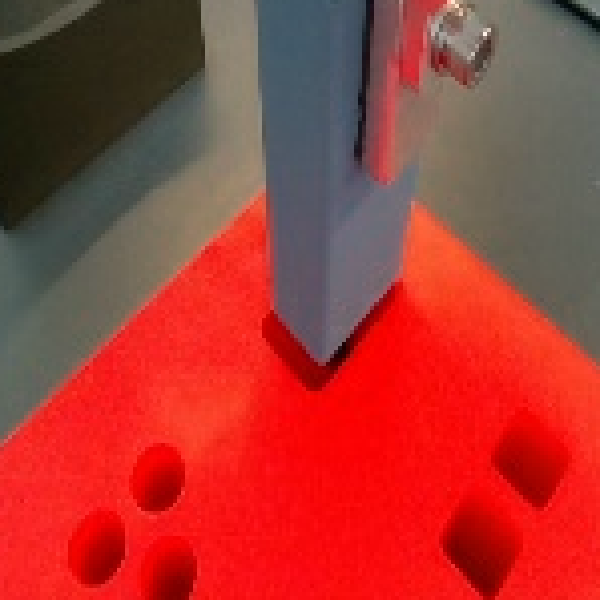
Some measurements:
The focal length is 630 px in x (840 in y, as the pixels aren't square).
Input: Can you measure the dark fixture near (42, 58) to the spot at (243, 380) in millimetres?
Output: Around 140 mm.
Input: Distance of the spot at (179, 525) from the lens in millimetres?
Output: Around 174 mm.
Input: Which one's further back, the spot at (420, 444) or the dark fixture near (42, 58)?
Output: The dark fixture near (42, 58).
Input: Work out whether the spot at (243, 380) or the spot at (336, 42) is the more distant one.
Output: The spot at (243, 380).
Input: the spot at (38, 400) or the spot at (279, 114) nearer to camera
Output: The spot at (279, 114).
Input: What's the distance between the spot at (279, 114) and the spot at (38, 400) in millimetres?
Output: Around 155 mm.
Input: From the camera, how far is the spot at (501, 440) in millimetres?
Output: Around 191 mm.
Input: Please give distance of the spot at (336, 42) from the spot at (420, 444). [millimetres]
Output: Around 100 mm.
